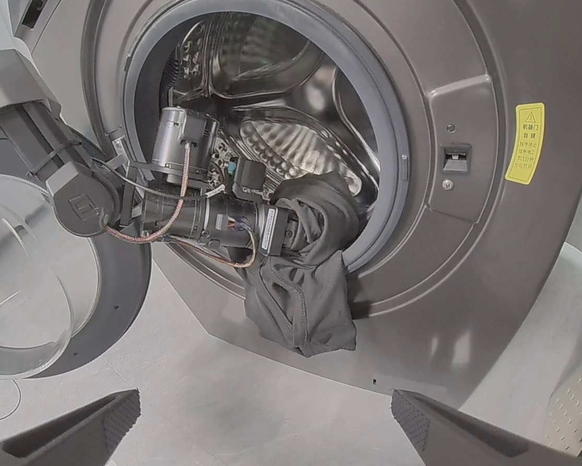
distance from camera to the point at x=220, y=346	65.2 cm
greater camera distance (the point at x=268, y=258, the point at x=190, y=210)	the point at x=268, y=258
depth at the point at x=440, y=103	16.2 cm
lens-to-point at x=405, y=280 distance	27.1 cm
farther target (the point at x=363, y=306, the point at x=371, y=70)	the point at x=363, y=306
